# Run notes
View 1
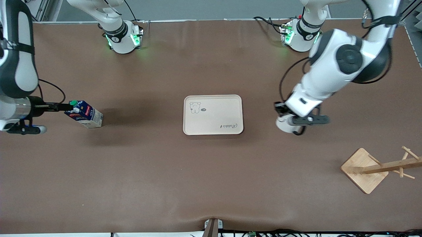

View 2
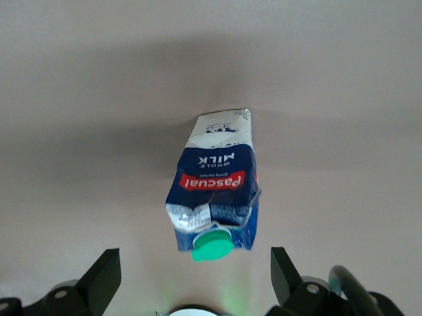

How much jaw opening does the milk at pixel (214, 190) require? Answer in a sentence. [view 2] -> I'd put it at 0.074 metres.
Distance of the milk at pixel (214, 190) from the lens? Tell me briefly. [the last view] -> Approximately 0.207 metres.
